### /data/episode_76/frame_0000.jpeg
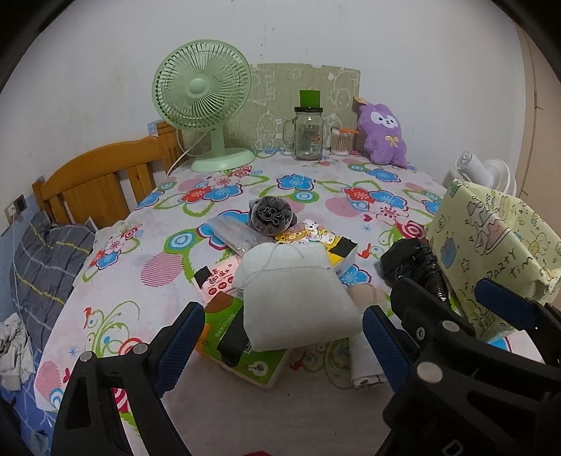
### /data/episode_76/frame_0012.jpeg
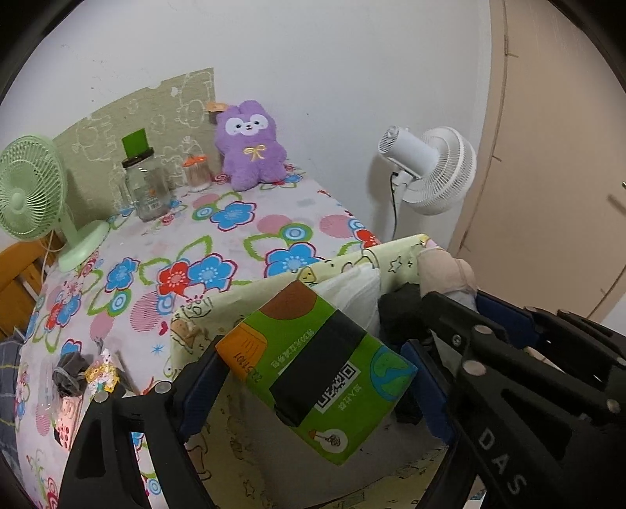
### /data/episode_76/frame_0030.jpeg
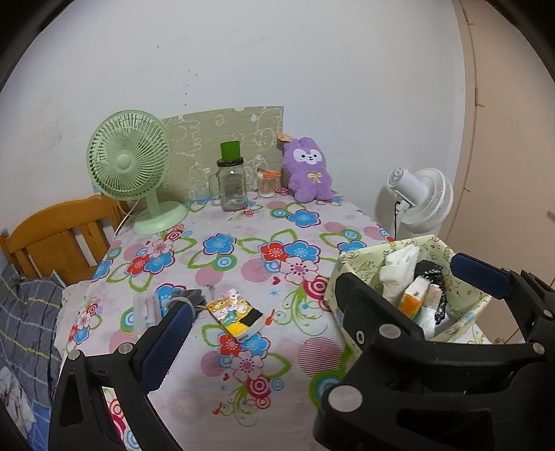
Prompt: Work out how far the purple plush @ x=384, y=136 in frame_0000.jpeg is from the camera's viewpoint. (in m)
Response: I'd estimate 0.50 m.

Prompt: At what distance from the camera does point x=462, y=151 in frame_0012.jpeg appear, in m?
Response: It's roughly 0.48 m from the lens.

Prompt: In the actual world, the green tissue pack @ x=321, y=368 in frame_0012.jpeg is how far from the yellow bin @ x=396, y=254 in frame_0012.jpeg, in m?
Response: approx 0.12 m

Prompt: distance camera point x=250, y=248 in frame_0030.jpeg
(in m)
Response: The camera is 0.44 m from point x=250, y=248 in frame_0030.jpeg.

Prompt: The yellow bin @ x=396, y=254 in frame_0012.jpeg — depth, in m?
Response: 0.18 m from the camera.

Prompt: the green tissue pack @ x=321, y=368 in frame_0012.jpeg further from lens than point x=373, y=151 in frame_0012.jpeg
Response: no

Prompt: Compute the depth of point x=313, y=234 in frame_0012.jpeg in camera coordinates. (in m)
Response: Around 0.35 m.

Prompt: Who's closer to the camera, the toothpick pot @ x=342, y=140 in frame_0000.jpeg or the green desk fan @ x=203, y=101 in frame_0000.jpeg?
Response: It's the green desk fan.

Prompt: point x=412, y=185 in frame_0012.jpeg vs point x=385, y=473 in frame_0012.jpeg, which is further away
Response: I think point x=412, y=185 in frame_0012.jpeg.

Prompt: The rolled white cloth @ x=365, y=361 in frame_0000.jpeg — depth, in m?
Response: The rolled white cloth @ x=365, y=361 in frame_0000.jpeg sits about 0.12 m away.

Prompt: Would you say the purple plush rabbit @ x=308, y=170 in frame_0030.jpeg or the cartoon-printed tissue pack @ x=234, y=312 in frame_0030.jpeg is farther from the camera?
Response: Probably the purple plush rabbit.

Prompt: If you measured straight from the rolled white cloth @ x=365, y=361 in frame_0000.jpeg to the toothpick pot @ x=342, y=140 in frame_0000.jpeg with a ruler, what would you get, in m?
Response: They're about 0.58 m apart.

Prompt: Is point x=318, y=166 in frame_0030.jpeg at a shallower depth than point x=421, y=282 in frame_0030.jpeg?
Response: no

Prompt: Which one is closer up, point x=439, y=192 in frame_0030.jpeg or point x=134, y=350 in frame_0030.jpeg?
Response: Point x=134, y=350 in frame_0030.jpeg is closer.

